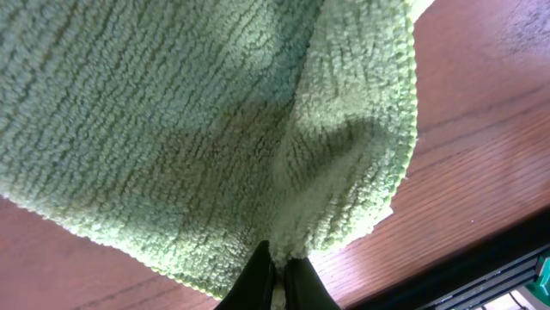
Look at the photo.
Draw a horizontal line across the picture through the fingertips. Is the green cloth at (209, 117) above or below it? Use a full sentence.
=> The green cloth at (209, 117) appears above the fingertips in the picture.
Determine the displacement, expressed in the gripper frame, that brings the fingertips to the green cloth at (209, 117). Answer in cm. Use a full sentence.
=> The fingertips will meet the green cloth at (209, 117) after a gripper-frame move of 2.2 cm left, 4.2 cm up and 1.9 cm forward.
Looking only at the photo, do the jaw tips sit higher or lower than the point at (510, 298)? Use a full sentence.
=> In the photo, the jaw tips appear higher than the point at (510, 298).
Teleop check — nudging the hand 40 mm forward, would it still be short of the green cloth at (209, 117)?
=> No.
